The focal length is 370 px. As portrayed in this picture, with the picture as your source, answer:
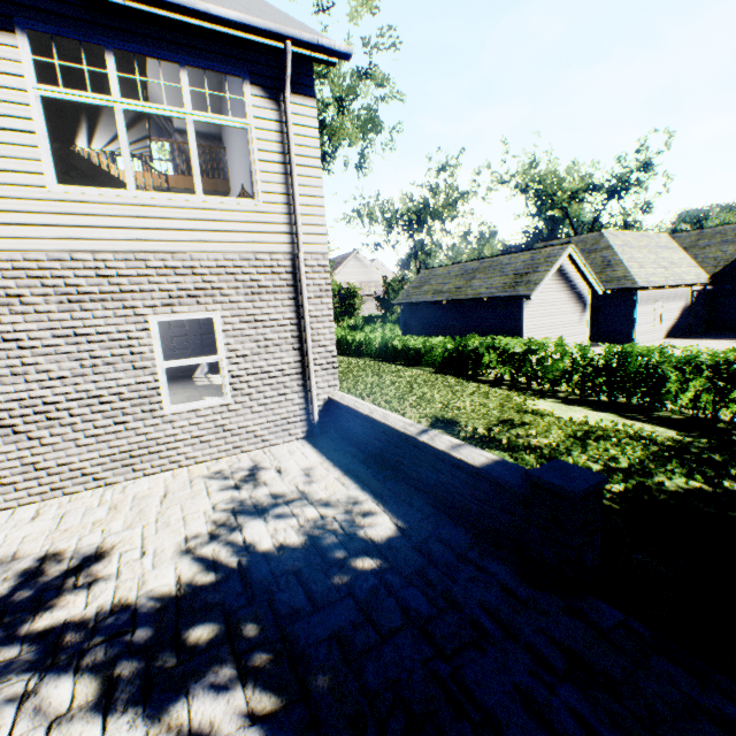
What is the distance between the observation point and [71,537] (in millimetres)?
4410

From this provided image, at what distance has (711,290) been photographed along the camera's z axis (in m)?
24.1

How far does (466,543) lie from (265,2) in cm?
1237

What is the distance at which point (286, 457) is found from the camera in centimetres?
639

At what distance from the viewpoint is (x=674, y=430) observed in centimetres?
873

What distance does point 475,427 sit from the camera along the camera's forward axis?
7.57 m

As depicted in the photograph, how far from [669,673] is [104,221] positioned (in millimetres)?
7693

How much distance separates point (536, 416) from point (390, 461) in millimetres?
5182

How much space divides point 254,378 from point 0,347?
339 centimetres

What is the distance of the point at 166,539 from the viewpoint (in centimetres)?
424

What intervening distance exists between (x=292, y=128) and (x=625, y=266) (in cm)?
2462

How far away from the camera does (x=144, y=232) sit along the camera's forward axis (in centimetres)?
557

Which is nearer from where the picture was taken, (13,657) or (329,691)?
(329,691)

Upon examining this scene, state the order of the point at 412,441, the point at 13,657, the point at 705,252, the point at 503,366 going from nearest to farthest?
the point at 13,657 → the point at 412,441 → the point at 503,366 → the point at 705,252

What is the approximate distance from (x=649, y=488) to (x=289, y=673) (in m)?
5.36

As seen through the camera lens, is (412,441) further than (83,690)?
Yes

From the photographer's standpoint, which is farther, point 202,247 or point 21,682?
point 202,247

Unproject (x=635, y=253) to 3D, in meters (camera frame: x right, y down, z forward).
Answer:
(18.82, -8.06, 25.91)

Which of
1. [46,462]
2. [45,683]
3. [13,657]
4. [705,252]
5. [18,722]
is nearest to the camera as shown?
[18,722]

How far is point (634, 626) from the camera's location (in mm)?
2775

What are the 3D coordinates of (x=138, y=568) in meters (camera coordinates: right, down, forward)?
(-2.36, 2.06, 3.78)

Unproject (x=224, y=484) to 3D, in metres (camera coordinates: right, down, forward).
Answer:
(-2.14, 1.75, 5.51)

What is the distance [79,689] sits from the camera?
8.45 feet
